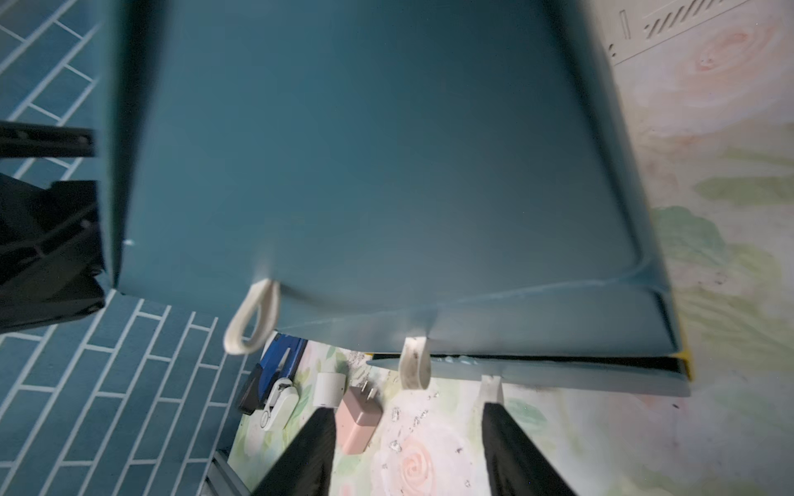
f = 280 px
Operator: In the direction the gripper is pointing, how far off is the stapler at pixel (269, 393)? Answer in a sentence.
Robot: In the gripper's forward direction, the gap from the tips to the stapler at pixel (269, 393) measures 23.2 centimeters.
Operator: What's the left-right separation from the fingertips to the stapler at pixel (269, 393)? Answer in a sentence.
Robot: The lateral move that lines the hand up with the stapler at pixel (269, 393) is 20.4 centimeters left.
